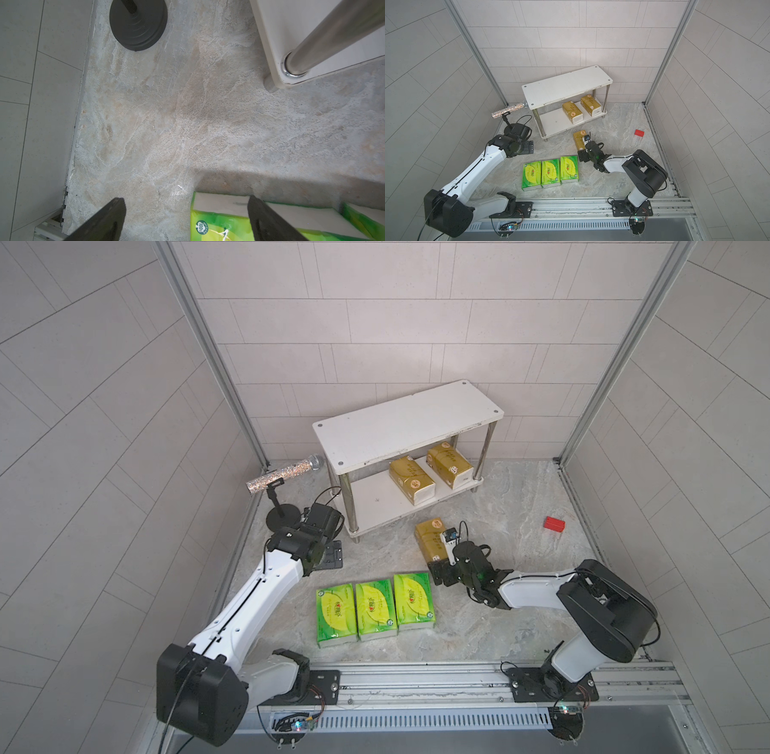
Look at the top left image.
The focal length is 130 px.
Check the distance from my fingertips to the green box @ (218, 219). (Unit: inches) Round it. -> 4 in away.
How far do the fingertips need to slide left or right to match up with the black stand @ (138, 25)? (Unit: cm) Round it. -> Something like 9 cm left.
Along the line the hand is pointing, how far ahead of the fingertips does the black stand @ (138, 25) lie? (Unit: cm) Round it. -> Approximately 22 cm.
